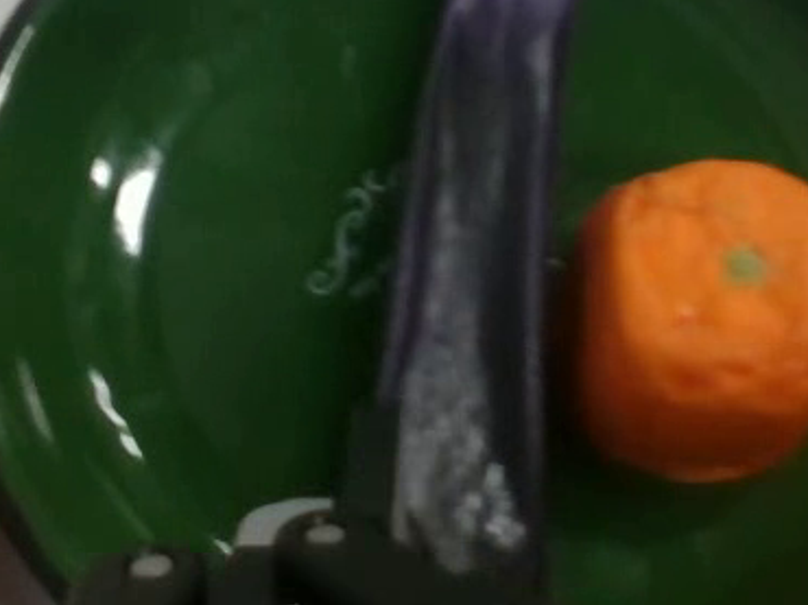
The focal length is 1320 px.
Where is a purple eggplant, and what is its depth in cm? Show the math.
Location: (461, 357)
Edges: (408, 164), (550, 175)
Apparent size = √((550 − 408)² + (175 − 164)²) = 142 px
True size ≈ 3.0 cm
Depth = focal length × true size / apparent size = 1320 × 3.0 / 142 = 27.9 cm
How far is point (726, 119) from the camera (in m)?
0.31
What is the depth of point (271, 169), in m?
0.30
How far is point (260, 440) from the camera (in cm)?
27.7
